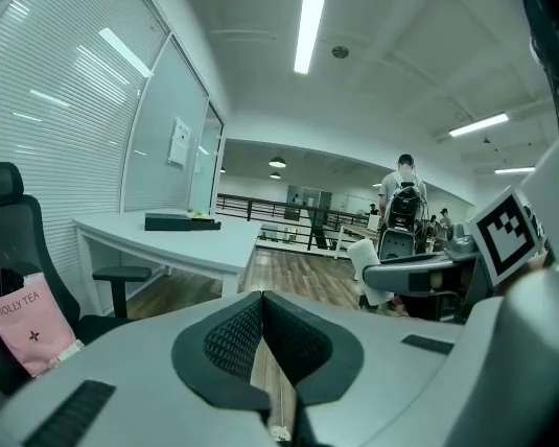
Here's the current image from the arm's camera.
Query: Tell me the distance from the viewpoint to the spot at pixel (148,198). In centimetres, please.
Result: 115
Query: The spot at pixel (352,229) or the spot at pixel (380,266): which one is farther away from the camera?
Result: spot at pixel (352,229)
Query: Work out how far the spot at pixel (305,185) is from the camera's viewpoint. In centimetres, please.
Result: 463
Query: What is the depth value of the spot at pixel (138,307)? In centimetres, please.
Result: 94
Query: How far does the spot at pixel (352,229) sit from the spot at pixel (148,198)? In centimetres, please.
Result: 309
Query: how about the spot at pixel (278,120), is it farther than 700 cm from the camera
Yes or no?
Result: No
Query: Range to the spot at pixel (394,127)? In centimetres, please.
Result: 309
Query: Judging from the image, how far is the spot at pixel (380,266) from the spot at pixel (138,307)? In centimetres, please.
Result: 164
